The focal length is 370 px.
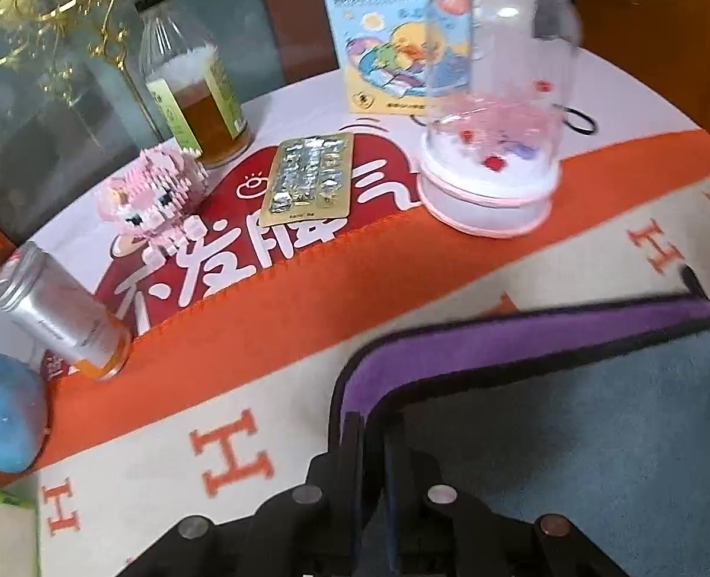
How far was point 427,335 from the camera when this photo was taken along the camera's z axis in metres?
0.207

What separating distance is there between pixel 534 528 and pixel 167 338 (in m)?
0.253

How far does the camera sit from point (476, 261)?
0.236m

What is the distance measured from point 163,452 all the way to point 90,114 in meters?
0.478

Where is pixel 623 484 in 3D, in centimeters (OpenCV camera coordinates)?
(14.0, 9.7, 13.1)

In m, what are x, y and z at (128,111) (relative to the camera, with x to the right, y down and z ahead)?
(-0.325, -0.266, 0.411)

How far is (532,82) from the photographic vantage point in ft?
0.537

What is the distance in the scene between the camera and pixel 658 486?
126 mm

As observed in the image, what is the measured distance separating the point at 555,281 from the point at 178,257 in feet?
0.954

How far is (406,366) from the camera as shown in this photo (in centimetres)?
19.7

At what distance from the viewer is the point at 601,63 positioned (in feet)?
1.390

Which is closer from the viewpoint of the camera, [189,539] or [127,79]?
[189,539]

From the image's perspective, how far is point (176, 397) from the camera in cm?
21.4

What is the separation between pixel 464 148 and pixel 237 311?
18.5 centimetres

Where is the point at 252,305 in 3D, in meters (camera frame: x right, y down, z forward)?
(-0.070, 0.010, 0.243)

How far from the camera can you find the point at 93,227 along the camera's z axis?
1.132 feet

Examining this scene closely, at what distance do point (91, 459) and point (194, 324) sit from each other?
0.440 ft

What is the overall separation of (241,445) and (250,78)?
1.625ft

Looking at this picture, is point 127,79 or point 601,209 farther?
point 127,79

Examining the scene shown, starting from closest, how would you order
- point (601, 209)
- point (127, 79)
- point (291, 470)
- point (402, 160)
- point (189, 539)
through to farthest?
point (189, 539)
point (291, 470)
point (601, 209)
point (402, 160)
point (127, 79)

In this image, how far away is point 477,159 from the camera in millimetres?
219

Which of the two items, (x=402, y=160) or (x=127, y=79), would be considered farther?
(x=127, y=79)

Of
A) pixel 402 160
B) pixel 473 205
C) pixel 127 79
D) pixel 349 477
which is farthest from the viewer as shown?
pixel 127 79
